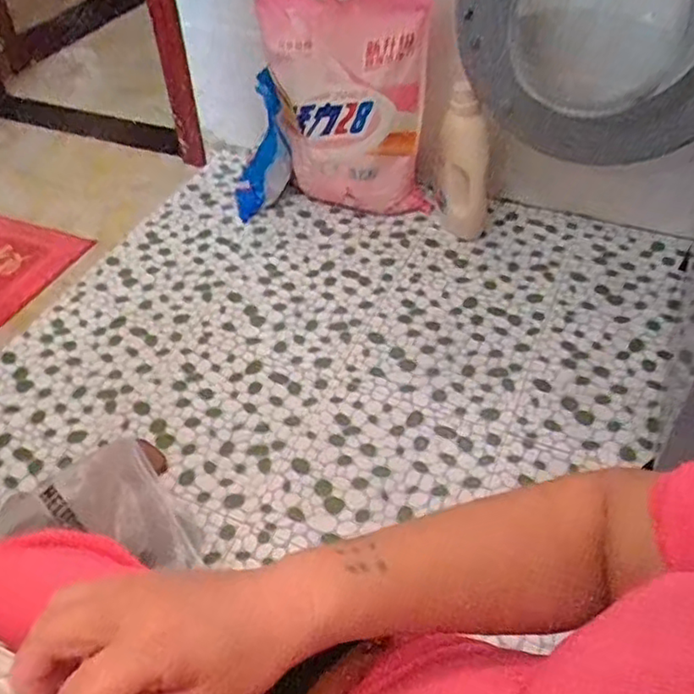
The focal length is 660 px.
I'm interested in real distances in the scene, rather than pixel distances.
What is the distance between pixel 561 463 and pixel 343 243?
667mm

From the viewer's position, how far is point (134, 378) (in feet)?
3.846

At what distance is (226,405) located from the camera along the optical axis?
3.662 ft

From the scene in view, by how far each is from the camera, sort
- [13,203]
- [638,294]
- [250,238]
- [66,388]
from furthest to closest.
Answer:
[13,203], [250,238], [638,294], [66,388]

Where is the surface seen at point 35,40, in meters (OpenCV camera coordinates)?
(-1.037, -1.020, 2.196)

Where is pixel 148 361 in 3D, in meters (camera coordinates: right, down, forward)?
(-0.359, 0.027, 1.195)

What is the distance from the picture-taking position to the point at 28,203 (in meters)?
2.063

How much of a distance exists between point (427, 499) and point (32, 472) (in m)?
0.618

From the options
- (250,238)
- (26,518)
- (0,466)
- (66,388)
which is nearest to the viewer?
(26,518)

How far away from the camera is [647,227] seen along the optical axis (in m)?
1.517

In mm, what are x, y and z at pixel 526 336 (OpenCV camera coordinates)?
(336, -20, 1233)

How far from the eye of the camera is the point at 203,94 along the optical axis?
5.712 feet

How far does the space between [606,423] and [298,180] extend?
86.7cm

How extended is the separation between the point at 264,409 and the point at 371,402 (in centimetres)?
17.9

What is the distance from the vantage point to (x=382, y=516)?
95.9 centimetres

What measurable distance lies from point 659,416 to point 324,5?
0.977 m

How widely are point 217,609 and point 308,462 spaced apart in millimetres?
723

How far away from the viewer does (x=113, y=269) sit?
140.2cm

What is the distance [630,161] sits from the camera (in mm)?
1352

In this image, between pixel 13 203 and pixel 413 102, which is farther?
pixel 13 203

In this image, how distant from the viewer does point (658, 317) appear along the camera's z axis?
1239 mm

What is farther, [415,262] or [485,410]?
[415,262]

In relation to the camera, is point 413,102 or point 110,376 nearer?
point 110,376
